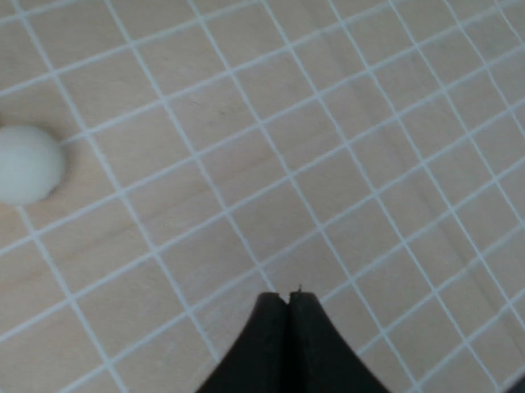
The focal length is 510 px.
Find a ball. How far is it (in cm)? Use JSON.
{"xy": [19, 156], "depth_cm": 24.0}
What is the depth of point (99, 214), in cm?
27.9
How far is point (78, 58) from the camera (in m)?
0.295
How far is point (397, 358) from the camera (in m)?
0.320
